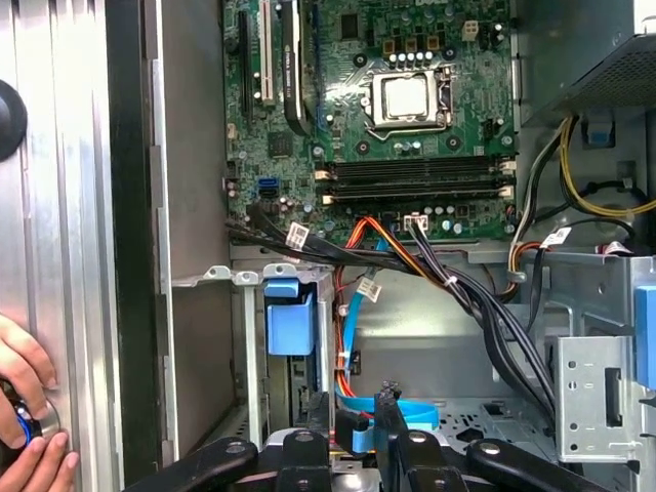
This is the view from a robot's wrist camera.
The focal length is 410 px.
the blue latch at 290,308 tip-to-tip length: 0.04 m.
